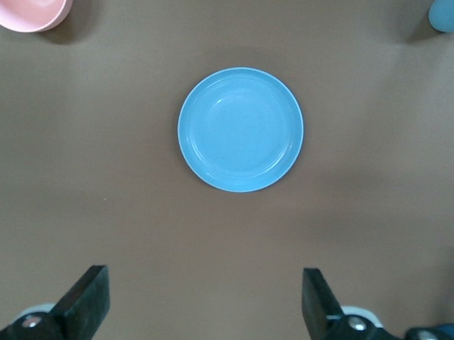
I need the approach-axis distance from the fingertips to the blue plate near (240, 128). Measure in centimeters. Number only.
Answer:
38.4
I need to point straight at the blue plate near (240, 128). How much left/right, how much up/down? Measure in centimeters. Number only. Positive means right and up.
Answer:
3.1, 6.0
